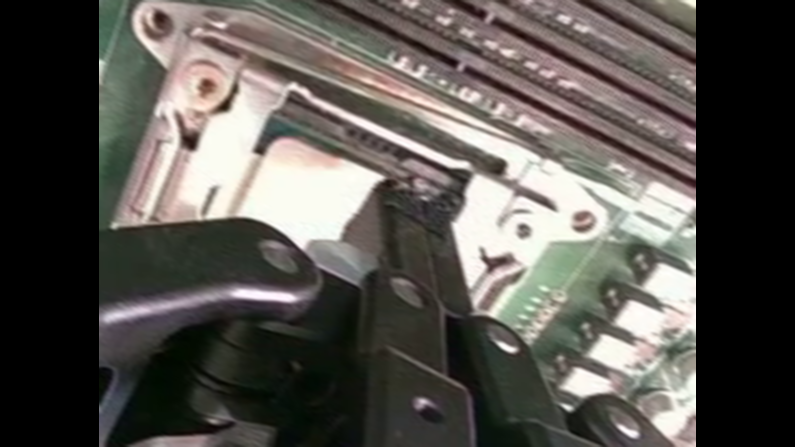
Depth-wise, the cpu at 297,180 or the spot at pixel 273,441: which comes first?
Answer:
spot at pixel 273,441
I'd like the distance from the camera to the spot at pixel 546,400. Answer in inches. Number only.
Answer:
4.5
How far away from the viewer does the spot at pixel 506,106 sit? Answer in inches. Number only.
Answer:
6.7
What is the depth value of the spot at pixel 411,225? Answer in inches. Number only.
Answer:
5.8
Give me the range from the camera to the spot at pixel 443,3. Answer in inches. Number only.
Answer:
6.1
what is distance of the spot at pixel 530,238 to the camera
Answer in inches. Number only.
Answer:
7.0
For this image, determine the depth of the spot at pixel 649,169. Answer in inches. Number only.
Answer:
6.8
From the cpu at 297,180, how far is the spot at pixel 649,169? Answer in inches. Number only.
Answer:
2.7
